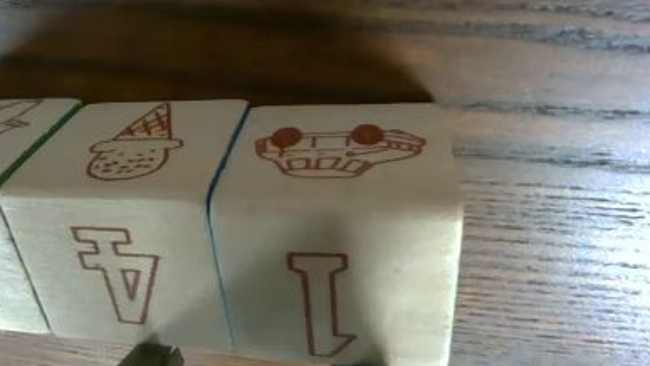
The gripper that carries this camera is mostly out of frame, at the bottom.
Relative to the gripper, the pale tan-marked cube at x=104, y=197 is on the left.
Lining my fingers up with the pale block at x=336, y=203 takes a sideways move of 0.01 metres to the right.
